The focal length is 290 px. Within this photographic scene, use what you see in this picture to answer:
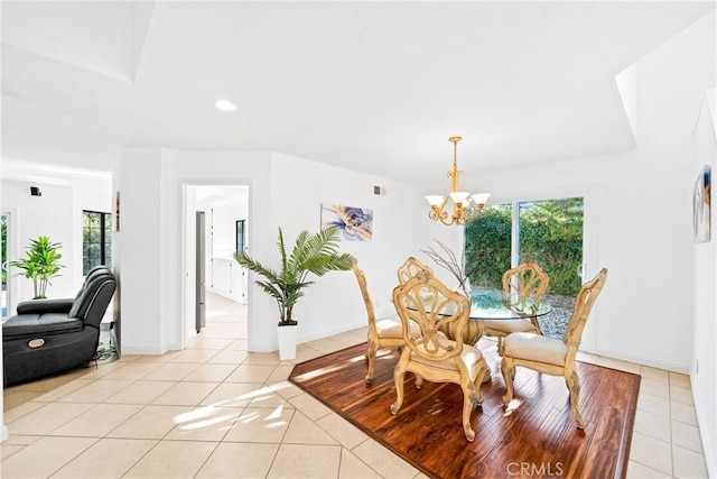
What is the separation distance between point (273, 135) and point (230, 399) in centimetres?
242

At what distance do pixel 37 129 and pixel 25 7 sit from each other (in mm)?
1866

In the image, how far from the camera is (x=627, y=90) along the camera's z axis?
2275 mm

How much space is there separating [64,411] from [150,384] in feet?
1.81

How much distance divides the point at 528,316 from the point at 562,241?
1999 mm

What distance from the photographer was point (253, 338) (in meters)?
3.43

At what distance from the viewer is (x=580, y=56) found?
1.66 m

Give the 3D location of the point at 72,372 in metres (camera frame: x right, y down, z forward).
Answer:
(-2.78, 1.29, 2.84)

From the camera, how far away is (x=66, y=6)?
1737 mm

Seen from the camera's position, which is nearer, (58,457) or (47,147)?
(58,457)

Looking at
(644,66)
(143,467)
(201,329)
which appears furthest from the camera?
(201,329)

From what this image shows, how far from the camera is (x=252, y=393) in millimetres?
2490

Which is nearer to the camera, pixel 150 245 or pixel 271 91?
pixel 271 91

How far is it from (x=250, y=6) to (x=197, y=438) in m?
2.49

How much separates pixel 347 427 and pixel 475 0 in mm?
2537

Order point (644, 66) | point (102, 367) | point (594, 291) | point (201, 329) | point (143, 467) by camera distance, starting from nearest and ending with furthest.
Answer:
point (143, 467) < point (594, 291) < point (644, 66) < point (102, 367) < point (201, 329)

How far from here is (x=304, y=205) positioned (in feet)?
12.5

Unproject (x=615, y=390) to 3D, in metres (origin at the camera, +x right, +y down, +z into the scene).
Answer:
(2.23, 1.31, 2.54)

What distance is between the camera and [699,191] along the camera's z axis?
7.19ft

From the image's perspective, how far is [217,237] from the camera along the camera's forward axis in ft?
25.2

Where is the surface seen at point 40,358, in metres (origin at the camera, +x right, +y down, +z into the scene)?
(-2.87, 1.07, 2.64)

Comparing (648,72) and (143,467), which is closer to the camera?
(143,467)

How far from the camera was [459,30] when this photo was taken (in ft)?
4.82
